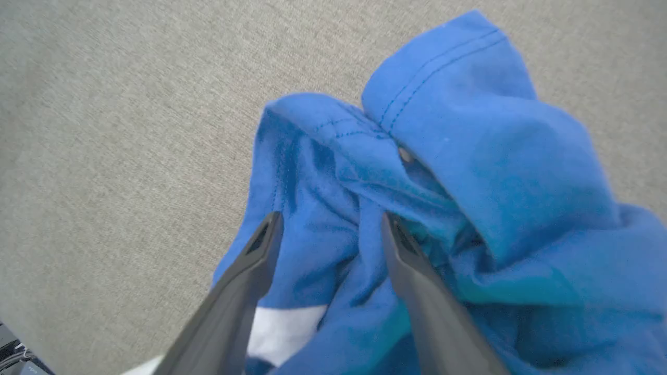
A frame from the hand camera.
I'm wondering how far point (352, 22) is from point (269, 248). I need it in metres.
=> 0.131 metres.
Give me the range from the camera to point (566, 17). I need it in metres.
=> 0.141 metres.
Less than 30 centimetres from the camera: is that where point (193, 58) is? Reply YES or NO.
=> YES.
